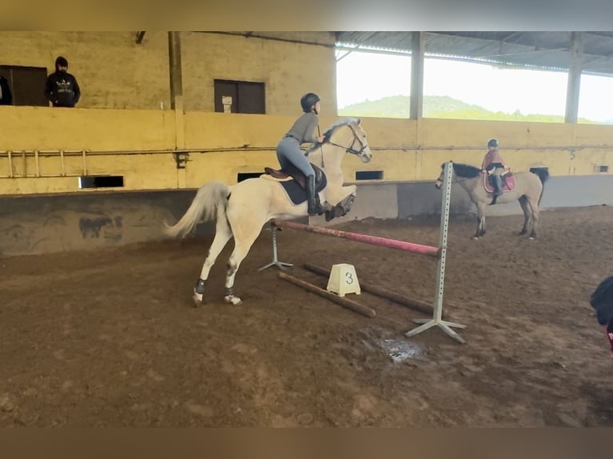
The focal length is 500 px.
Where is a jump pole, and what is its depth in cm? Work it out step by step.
Pixel: (396, 245)
Endpoints: (271, 221), (444, 269)
Size in the image = sqrt((444 - 271)^2 + (269 - 221)^2) = 180 px
True size ≈ 174.6 cm
Distance from the camera = focal length * true size / size in the image = 500 * 174.6 / 180 = 485.0 cm
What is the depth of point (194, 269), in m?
5.731
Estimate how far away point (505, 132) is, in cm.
489.6
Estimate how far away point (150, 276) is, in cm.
556.2
